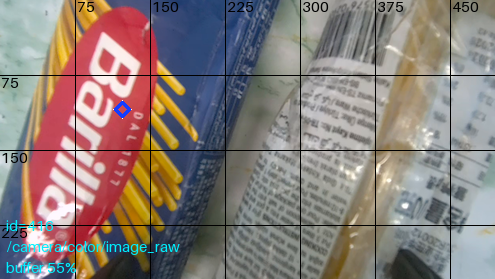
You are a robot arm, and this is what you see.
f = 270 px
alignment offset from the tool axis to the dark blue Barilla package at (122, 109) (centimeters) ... left 4, then up 5
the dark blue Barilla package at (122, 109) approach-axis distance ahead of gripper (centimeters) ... 2
